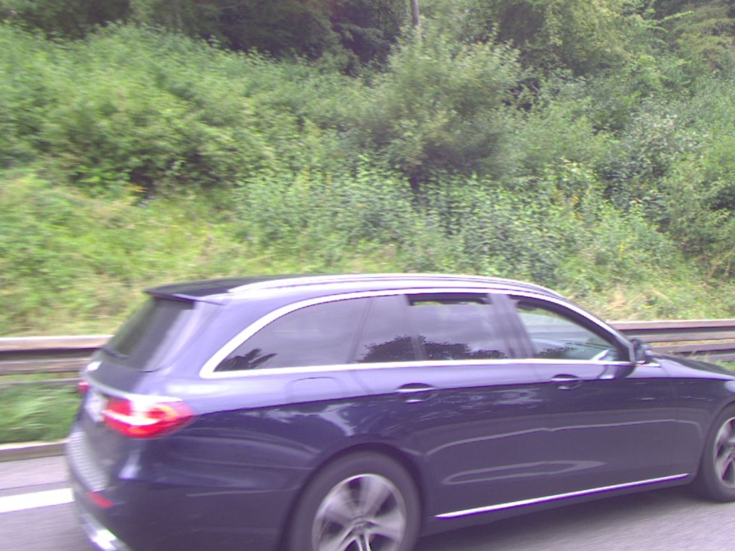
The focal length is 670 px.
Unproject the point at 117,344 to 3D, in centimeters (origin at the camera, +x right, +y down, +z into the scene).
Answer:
(-101, 26, 272)

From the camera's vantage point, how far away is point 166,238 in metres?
9.52

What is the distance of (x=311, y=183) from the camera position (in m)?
11.9

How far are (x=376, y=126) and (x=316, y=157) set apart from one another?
7.18 ft

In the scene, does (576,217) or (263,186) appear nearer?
(263,186)

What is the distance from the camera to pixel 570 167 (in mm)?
14993

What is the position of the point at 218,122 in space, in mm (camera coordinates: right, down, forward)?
(-2576, -2543, 11676)

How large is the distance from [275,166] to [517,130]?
20.6ft

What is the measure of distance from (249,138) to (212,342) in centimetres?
820

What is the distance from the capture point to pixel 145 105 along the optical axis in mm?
10721

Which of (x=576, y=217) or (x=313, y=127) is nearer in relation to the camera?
(x=313, y=127)

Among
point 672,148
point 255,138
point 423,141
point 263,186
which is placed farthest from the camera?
point 672,148

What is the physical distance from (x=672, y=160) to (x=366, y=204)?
711 cm

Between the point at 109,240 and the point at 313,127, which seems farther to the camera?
the point at 313,127

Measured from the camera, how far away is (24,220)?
330 inches

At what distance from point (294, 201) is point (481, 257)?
128 inches

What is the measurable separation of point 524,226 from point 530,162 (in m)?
3.21

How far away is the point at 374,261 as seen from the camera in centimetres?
1061

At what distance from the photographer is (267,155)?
11769 millimetres

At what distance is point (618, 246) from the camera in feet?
42.4

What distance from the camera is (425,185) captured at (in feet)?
42.4

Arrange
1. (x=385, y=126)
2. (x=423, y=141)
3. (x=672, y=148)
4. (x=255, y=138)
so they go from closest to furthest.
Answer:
(x=255, y=138) < (x=423, y=141) < (x=385, y=126) < (x=672, y=148)

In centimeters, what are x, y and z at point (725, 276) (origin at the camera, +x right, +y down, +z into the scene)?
(762, 3, 1403)
